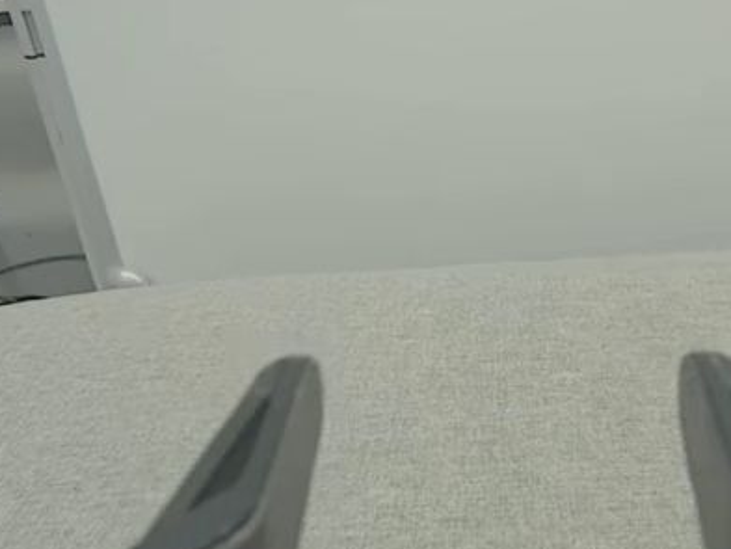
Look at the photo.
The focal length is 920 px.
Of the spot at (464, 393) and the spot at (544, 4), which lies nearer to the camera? spot at (464, 393)
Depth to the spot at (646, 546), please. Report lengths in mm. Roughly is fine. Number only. 266
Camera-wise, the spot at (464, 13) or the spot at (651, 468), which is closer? spot at (651, 468)
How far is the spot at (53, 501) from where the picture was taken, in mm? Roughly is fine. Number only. 336
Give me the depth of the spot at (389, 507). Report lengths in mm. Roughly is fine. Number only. 300
